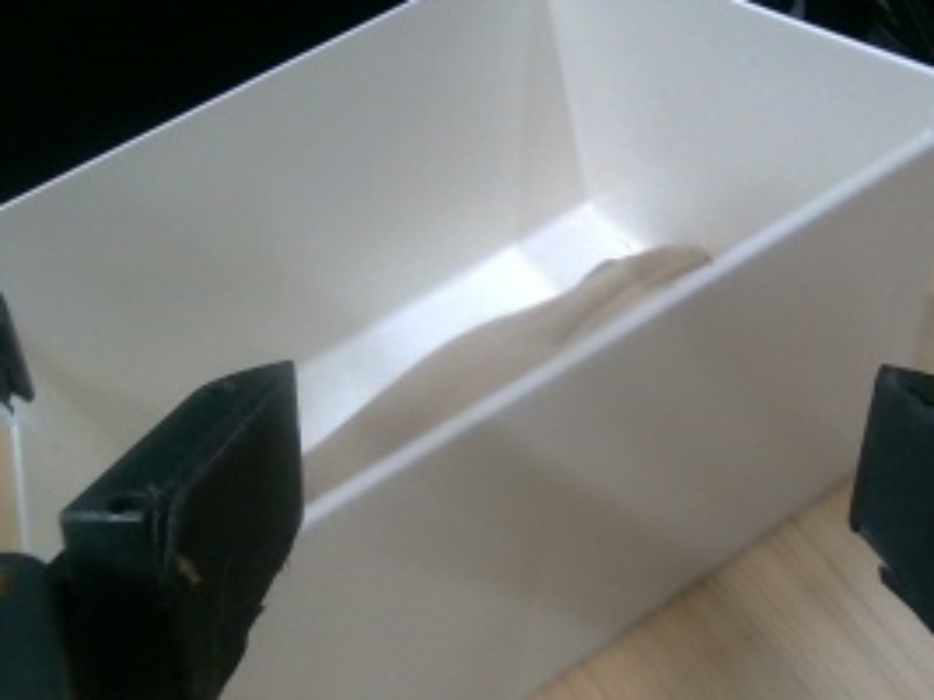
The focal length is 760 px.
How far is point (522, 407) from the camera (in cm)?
16.3
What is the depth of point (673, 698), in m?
0.249
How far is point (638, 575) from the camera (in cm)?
24.2
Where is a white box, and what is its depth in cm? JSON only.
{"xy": [571, 113], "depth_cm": 37.6}
